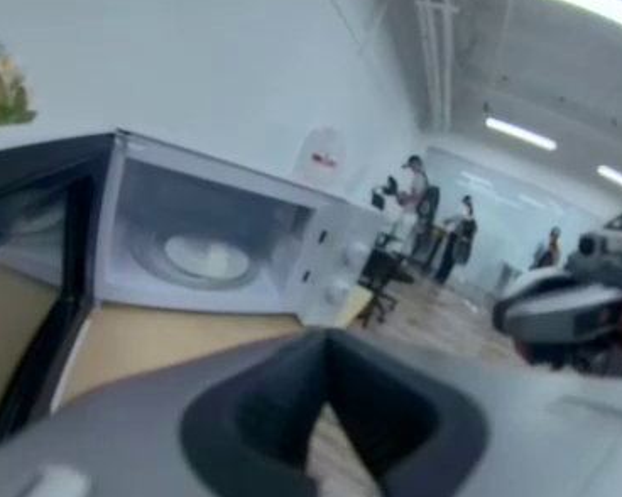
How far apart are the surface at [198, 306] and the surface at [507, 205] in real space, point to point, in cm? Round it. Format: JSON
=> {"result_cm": 464}
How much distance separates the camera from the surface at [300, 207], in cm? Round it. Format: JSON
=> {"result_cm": 43}
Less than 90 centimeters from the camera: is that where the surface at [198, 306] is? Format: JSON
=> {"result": true}
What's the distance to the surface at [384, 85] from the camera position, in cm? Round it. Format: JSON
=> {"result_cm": 220}
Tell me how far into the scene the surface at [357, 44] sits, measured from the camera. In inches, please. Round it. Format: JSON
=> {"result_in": 62}
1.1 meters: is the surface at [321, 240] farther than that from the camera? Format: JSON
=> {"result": false}
